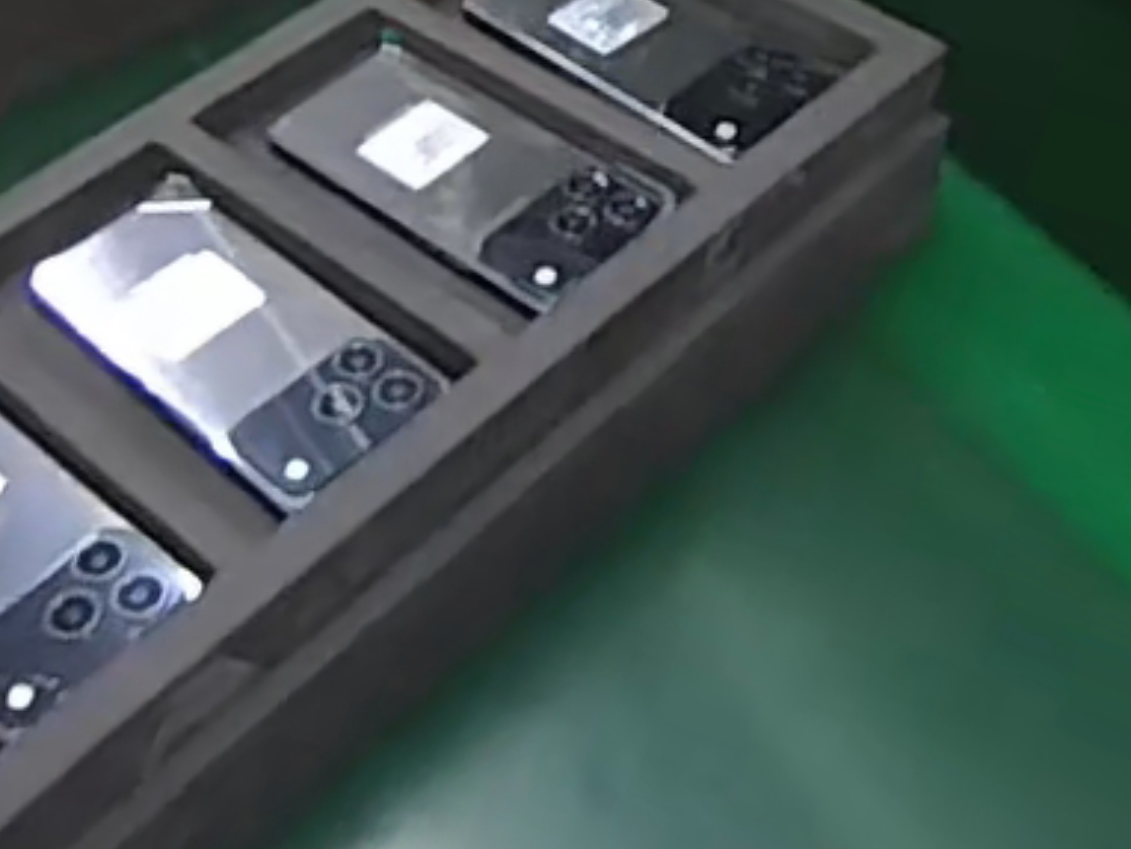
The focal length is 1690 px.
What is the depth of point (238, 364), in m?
0.572
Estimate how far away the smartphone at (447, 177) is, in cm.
62.9
